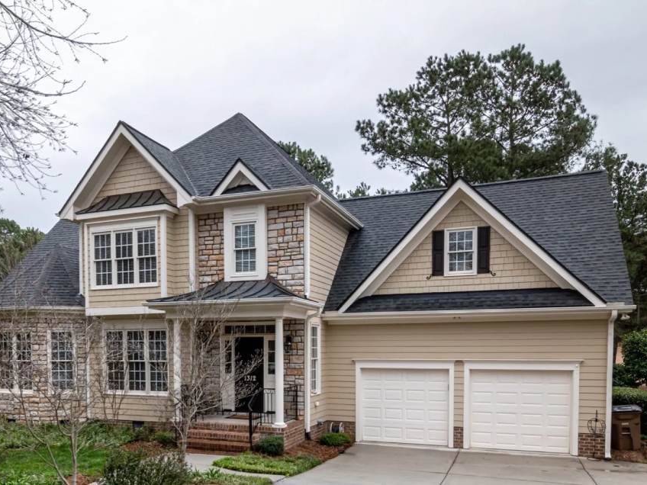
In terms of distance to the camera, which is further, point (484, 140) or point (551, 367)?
point (484, 140)

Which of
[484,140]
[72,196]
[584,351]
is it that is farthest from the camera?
[484,140]

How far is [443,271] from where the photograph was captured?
13.4 m

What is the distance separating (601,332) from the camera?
463 inches

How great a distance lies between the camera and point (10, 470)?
28.9 feet

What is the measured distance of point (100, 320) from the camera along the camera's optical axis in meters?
13.9

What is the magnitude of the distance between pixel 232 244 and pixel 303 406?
4.21m

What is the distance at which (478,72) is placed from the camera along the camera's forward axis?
2644cm

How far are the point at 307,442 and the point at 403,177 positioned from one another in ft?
60.3

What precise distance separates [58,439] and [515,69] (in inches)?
954

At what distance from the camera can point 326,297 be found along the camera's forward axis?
13.8 metres

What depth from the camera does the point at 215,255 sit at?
531 inches

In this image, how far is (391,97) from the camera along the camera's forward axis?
91.7 ft

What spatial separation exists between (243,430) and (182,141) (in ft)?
95.5

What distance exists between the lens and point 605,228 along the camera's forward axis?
13431 mm

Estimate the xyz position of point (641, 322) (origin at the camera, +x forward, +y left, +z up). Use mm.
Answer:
(28009, -16032, -4066)

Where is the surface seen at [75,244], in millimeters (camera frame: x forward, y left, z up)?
(17335, 8034, -62)

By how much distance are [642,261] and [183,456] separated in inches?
1011

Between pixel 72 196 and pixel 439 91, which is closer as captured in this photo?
pixel 72 196

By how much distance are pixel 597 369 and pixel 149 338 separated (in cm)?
1050

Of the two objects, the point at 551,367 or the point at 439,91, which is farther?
the point at 439,91

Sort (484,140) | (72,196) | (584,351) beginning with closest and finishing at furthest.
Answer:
(584,351) → (72,196) → (484,140)

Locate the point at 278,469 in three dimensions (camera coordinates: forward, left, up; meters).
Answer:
(9.95, 0.84, -4.17)
